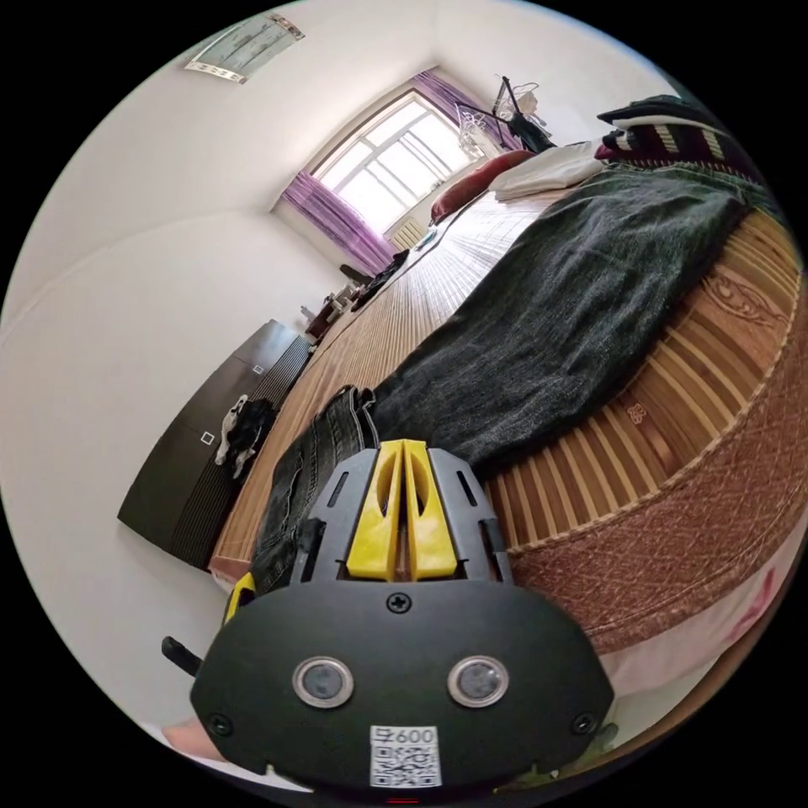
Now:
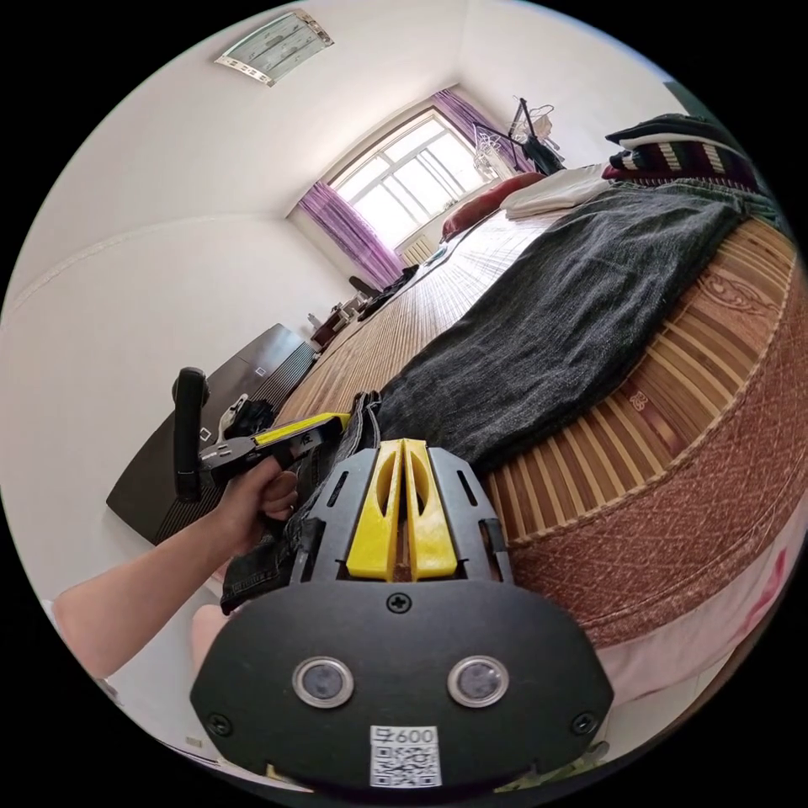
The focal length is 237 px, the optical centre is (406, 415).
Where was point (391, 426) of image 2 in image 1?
[388, 430]
